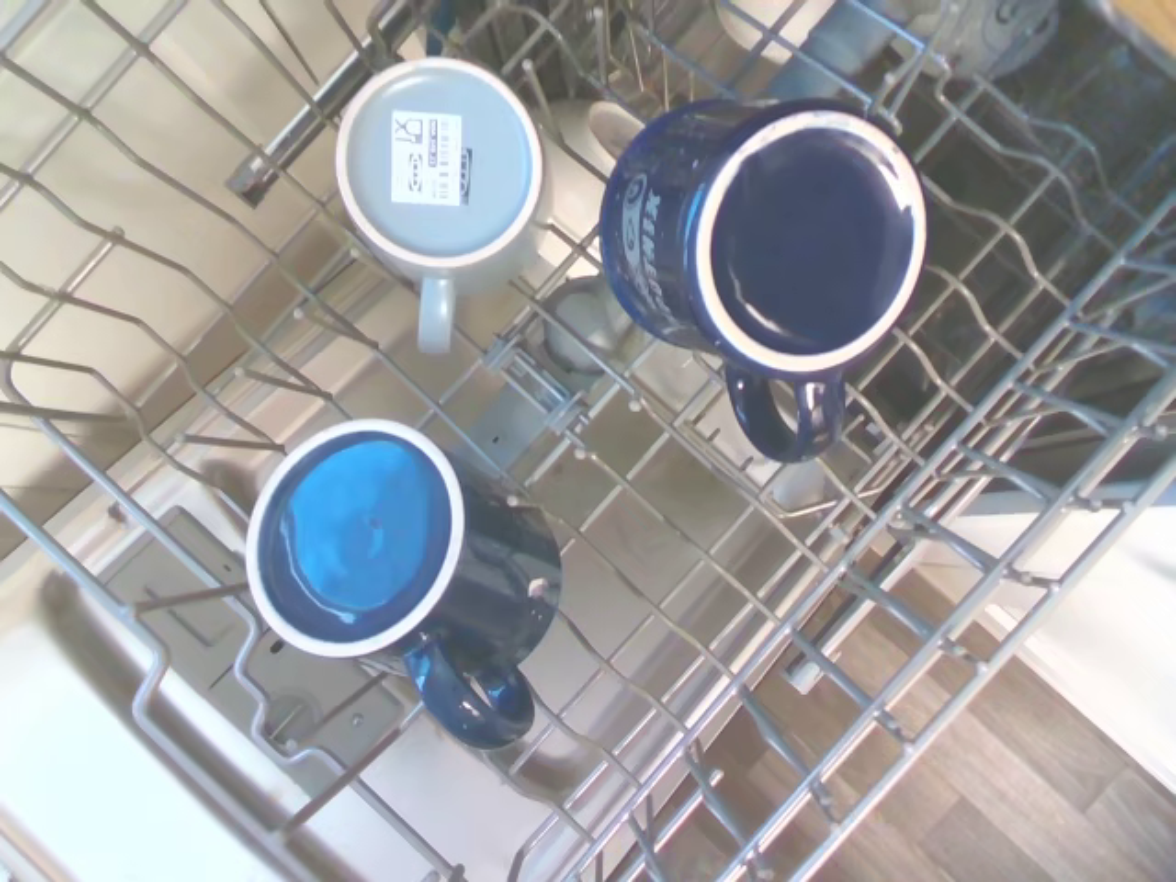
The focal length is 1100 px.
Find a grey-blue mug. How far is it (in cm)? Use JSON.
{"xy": [438, 166], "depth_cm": 41.1}
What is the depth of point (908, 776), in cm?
110.4
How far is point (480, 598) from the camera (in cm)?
38.9
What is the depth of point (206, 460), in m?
0.766
